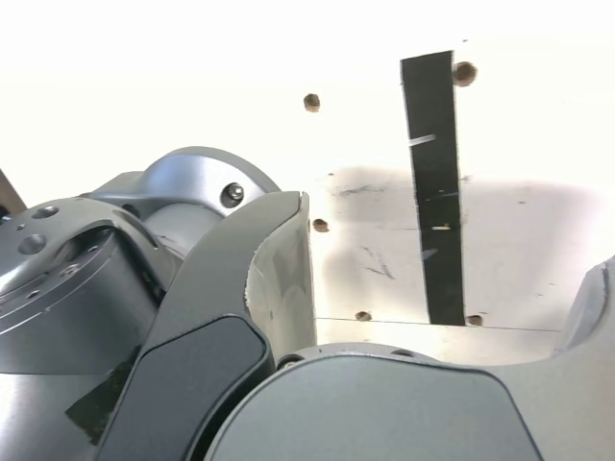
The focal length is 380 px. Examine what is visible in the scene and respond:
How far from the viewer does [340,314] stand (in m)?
0.25

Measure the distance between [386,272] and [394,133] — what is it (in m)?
0.08

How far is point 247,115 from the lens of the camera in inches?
7.35

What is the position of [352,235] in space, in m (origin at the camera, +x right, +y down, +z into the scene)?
(0.026, 0.003, 0.209)

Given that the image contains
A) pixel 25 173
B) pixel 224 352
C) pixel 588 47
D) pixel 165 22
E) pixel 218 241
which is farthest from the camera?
pixel 25 173

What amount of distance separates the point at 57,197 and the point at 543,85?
11.63 inches

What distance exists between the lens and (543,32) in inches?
5.29

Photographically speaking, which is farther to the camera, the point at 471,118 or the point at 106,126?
the point at 106,126

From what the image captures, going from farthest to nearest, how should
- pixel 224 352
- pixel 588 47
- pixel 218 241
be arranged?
1. pixel 588 47
2. pixel 218 241
3. pixel 224 352

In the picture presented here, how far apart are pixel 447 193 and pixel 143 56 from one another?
0.16 metres

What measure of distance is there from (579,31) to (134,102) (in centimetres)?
20.2

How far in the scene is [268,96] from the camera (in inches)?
7.01

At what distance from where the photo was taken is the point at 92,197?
8.55 inches

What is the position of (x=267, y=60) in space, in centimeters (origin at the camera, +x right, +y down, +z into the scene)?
(-1.7, -7.7, 16.9)

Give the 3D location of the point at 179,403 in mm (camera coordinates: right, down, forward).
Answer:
(-21, 28, 61)

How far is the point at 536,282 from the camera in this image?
0.19 metres

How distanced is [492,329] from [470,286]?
0.04 meters

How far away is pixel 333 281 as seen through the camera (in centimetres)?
23.2

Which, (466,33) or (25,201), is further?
(25,201)

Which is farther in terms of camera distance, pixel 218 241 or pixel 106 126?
pixel 106 126

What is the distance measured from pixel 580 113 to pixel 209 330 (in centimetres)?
15.9

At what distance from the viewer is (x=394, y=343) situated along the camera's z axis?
0.810 ft

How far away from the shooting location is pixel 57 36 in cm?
19.3
